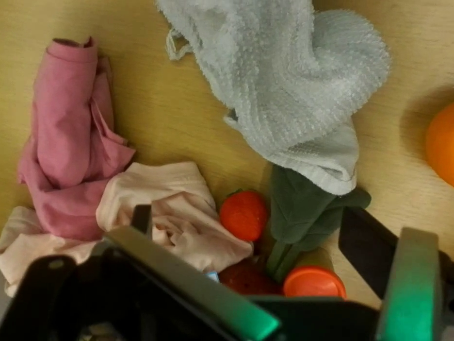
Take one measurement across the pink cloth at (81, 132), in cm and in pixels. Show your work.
Actual size ≈ 18.5 cm
Edge pixels: (61, 236), (97, 52)
Apparent size = √((97 − 61)² + (236 − 52)²) = 187 px
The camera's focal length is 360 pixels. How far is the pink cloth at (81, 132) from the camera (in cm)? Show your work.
Depth = focal length × actual size / apparent size = 360 × 18.5 / 187 = 35.6 cm
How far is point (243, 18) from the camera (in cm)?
21.7
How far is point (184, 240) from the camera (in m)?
0.315
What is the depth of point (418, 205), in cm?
31.0
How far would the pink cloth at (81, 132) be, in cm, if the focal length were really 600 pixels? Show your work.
Depth = focal length × actual size / apparent size = 600 × 18.5 / 187 = 59.4 cm
